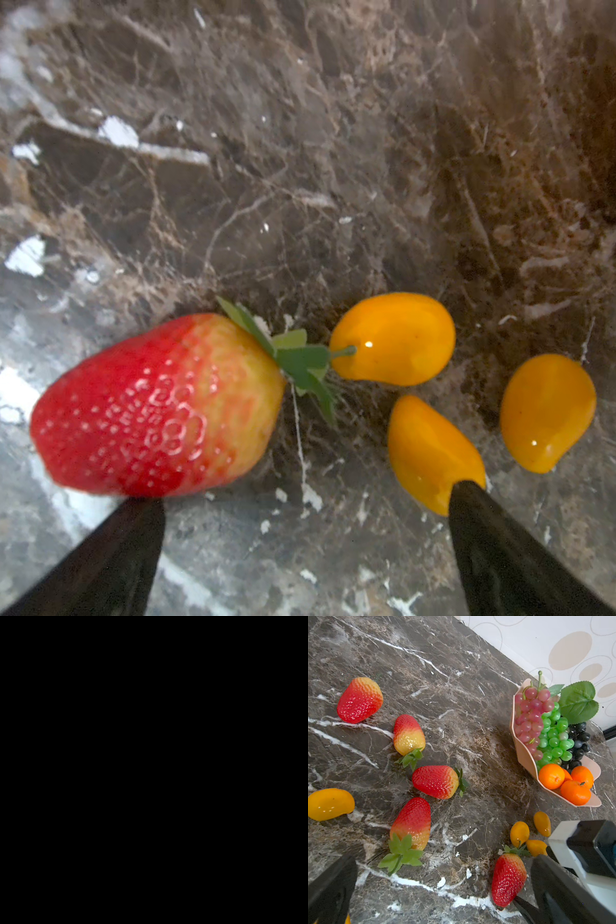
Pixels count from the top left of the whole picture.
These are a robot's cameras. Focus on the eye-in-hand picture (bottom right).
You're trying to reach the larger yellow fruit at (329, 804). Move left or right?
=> left
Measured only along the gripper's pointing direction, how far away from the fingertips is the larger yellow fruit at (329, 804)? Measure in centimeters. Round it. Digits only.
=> 7
